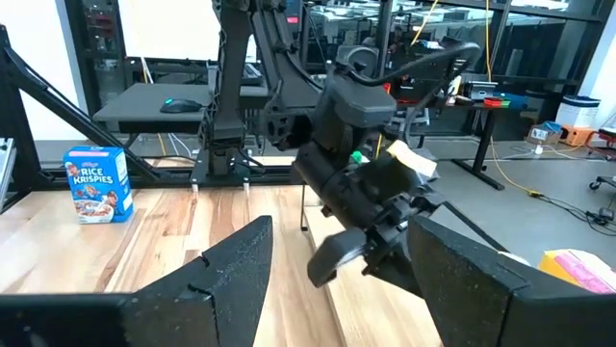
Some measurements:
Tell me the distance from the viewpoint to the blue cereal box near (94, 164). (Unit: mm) 490 mm
